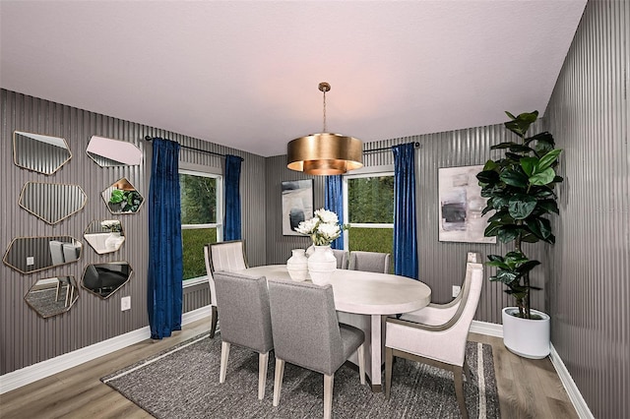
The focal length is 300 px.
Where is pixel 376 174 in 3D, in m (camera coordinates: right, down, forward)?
(0.90, -0.51, 4.46)

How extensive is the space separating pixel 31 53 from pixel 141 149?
1.57 metres

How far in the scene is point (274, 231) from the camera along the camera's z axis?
536 cm

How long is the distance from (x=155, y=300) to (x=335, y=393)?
2337 millimetres

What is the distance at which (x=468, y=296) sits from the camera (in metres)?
2.04

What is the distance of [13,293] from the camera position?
258 centimetres

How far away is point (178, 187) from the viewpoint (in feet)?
12.5

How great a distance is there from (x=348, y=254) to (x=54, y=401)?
9.52 feet

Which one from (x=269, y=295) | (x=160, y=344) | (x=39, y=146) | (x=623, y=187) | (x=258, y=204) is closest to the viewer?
(x=623, y=187)

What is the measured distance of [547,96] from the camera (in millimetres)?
2777

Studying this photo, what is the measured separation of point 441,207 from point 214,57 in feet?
10.1

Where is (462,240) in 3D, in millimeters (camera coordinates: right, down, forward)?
(1813, 382, 3748)

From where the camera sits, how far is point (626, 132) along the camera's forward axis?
1331mm

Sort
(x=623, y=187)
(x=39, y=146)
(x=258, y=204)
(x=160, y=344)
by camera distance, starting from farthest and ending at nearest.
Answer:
(x=258, y=204) > (x=160, y=344) > (x=39, y=146) > (x=623, y=187)

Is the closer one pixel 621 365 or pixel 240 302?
pixel 621 365

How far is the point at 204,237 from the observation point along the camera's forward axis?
4574 millimetres

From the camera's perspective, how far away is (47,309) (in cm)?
278

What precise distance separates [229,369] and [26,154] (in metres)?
2.59

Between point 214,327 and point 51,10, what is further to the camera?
point 214,327

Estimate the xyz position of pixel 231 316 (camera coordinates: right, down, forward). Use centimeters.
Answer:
(-64, 82, 235)

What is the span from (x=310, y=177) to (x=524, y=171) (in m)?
3.05

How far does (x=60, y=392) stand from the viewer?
2438 millimetres

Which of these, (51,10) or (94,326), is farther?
(94,326)
